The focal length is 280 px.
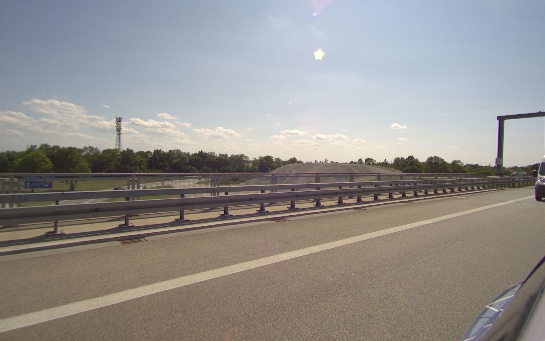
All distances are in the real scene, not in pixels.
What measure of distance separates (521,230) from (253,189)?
7026mm

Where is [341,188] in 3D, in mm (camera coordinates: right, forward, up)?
(2850, 11013, -803)

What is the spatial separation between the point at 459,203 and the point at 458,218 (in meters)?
4.93

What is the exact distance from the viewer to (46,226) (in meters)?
6.16

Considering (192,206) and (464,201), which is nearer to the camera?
(192,206)

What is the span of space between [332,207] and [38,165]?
92.1m

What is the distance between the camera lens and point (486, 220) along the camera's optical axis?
8.39 m

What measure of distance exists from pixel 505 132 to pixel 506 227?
1253 inches

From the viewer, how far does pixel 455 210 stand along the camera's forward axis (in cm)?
1020

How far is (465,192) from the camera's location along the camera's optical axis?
17.8 metres

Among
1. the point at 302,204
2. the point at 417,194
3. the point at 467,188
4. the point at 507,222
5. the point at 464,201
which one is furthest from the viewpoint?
the point at 467,188

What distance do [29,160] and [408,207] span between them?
94409 mm

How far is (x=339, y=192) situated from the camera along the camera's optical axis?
36.4 ft

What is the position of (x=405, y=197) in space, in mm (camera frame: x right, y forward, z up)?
(6770, 14007, -1438)

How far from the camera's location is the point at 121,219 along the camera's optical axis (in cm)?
713

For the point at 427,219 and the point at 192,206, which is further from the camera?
the point at 427,219

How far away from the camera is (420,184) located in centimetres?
1515

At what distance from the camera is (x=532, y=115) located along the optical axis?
98.1ft

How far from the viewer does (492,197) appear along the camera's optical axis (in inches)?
598

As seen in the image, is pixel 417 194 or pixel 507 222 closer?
pixel 507 222

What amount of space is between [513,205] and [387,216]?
740 cm

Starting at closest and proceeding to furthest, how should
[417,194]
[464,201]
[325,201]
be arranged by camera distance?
[325,201]
[464,201]
[417,194]

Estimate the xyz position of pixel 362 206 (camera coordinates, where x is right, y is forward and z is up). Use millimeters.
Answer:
(3644, 11014, -1466)
